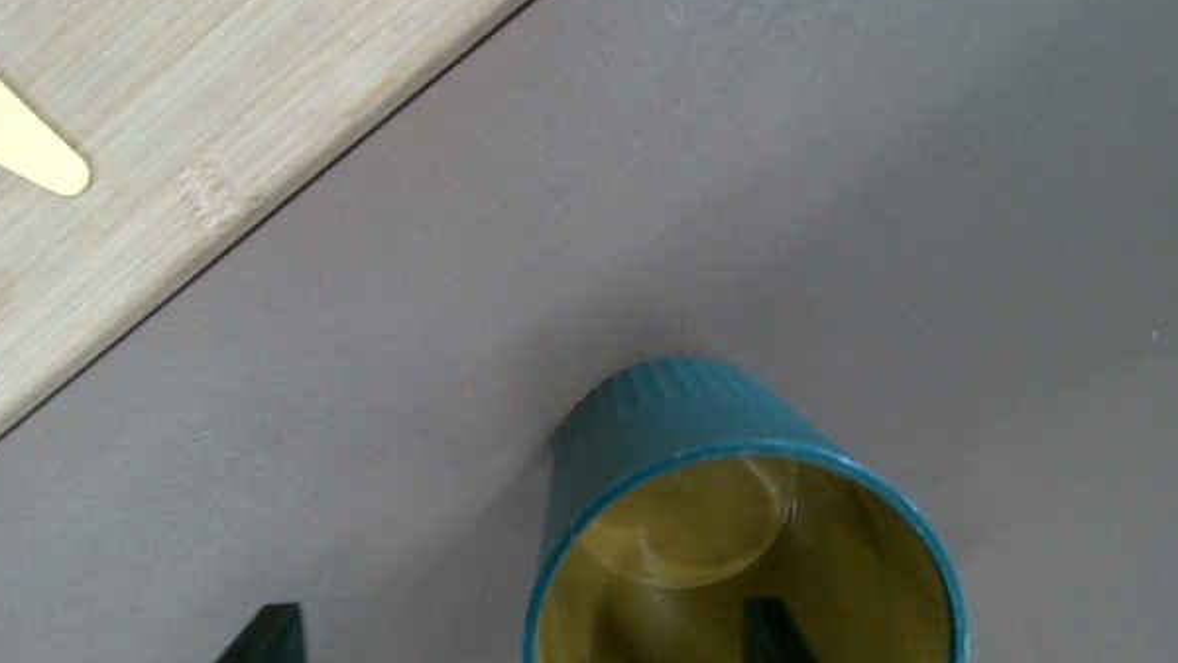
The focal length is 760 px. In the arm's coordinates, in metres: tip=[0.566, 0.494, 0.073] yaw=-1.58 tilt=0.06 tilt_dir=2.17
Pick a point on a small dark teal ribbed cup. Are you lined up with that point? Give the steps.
Small dark teal ribbed cup: at (699, 453)
Spot straight below the gripper: (525, 614)
Gap right in the picture ≈ 0.035 m
Gap up in the picture ≈ 0.040 m
Picture right, in the arm's axes = (cos(yaw), sin(yaw)) = (cos(-1.58), sin(-1.58)) = (-0.009, -1.000)
Picture up, in the arm's axes = (-sin(yaw), cos(yaw)) = (1.000, -0.009)
Move = gap right × picture right + gap up × picture up = 0.035 × (-0.009, -1.000) + 0.040 × (1.000, -0.009) = (0.040, -0.035) m
Target = tip + move = (0.566, 0.494) + (0.040, -0.035) = (0.606, 0.459) m
Distance to move = √(0.040² + (-0.035)²) = 0.053 m
Lined up (within 0.02 m)? 0.053 ≥ 0.02, so no
